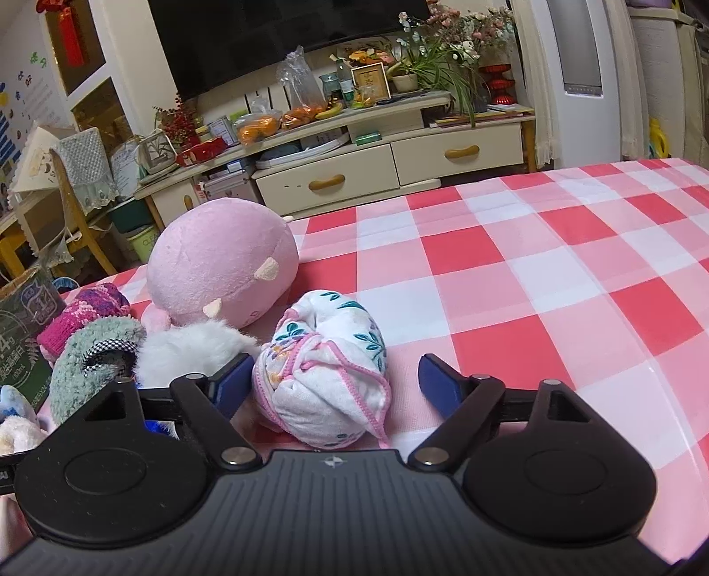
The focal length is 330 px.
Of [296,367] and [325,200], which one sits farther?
[325,200]

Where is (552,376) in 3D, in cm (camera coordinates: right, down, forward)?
(11.5, 5.0, 14.5)

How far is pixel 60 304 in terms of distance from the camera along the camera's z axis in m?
0.255

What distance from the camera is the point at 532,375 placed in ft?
0.495

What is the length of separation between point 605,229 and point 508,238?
0.099 m

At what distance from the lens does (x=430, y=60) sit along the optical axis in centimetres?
105.5

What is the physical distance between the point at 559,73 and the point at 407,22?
62.6 centimetres

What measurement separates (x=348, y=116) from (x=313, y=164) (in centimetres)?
22.5

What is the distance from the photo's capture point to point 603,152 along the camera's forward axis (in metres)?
0.882

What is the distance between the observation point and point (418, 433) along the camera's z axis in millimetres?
149

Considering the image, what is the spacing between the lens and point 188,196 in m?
1.291

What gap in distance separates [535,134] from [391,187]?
2.113 ft

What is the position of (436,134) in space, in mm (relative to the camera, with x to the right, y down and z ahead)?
(359, -555, 1097)

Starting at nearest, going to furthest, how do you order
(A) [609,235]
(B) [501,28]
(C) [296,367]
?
(C) [296,367]
(A) [609,235]
(B) [501,28]

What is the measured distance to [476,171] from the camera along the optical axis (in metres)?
1.228

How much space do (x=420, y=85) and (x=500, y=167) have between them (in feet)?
1.537

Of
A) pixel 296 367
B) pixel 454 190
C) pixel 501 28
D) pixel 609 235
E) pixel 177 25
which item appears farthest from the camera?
pixel 177 25

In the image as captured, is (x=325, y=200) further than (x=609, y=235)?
Yes

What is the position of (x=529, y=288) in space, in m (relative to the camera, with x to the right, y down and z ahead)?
(0.131, 0.003, 0.200)

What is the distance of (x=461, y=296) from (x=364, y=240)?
0.120 m

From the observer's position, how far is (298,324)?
0.163m

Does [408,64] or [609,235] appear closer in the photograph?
[609,235]

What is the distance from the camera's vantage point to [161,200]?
1.308 meters
